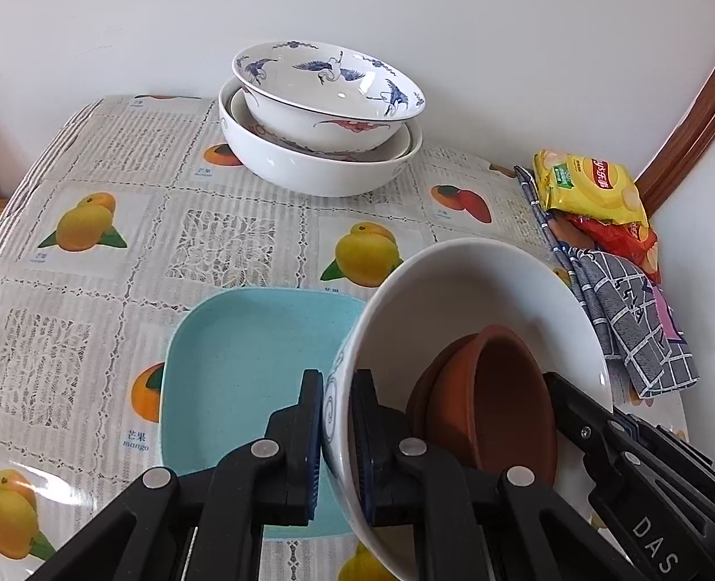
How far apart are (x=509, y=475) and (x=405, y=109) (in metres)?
0.323

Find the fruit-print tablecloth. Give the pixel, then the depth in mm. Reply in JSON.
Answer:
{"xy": [114, 260], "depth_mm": 219}

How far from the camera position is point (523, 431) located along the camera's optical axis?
0.121 m

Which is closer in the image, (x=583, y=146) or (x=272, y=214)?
(x=272, y=214)

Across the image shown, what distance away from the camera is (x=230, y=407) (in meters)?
0.189

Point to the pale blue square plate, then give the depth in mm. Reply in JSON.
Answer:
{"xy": [239, 368], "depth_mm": 202}

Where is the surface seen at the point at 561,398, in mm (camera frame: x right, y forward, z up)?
(86, 123, -44)

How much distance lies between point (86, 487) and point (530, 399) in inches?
9.49

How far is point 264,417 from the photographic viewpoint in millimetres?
193

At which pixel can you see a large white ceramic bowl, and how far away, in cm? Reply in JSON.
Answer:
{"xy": [462, 294], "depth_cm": 13.2}

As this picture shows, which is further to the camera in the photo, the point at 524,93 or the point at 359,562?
the point at 524,93

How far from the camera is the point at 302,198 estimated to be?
31.3cm

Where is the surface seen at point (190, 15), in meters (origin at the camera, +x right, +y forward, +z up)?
(-0.185, 0.275, 0.317)

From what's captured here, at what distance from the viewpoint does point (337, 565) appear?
6.44 inches

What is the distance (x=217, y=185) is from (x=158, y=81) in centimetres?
21.2

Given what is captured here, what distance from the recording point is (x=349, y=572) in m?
0.163

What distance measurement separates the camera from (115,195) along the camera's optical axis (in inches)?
9.77

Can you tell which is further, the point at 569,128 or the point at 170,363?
the point at 569,128

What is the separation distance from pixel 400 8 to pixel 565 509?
0.451 m

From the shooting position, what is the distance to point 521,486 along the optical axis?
6.4 cm
